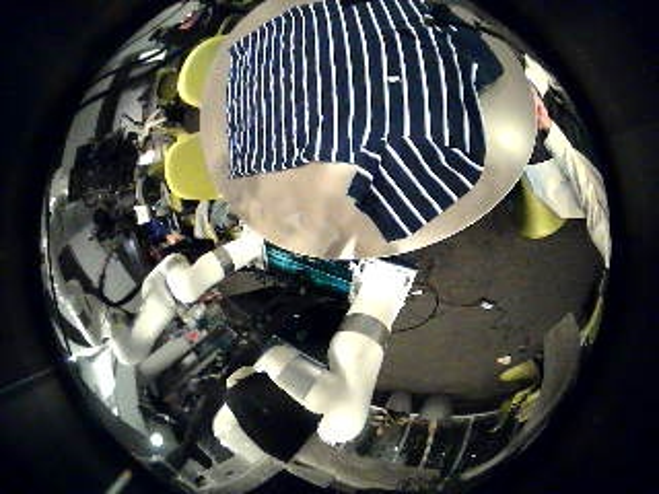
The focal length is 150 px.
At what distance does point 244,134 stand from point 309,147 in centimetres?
20.4

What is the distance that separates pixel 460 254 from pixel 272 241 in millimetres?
1074

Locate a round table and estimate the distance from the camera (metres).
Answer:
(309, 206), 0.301 metres

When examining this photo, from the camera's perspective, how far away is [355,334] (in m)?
0.22

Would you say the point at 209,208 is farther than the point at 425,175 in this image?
Yes

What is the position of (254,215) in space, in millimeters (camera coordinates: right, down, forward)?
(-193, -77, 399)

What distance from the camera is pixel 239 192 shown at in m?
0.40

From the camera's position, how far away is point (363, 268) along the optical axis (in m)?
0.37

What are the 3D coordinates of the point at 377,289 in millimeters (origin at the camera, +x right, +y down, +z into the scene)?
(111, 97, 309)

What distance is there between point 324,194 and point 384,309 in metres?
0.24

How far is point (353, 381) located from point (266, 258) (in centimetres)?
47.6

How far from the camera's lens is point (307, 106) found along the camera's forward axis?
212 millimetres

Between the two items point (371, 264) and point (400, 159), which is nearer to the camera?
point (400, 159)

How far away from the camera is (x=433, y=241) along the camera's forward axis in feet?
0.70

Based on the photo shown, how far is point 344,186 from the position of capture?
251 millimetres

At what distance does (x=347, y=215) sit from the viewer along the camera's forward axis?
27.0 cm

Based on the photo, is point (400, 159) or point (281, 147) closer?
point (400, 159)

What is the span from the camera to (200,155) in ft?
2.46

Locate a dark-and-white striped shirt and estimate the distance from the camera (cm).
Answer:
(361,103), 17.5 cm
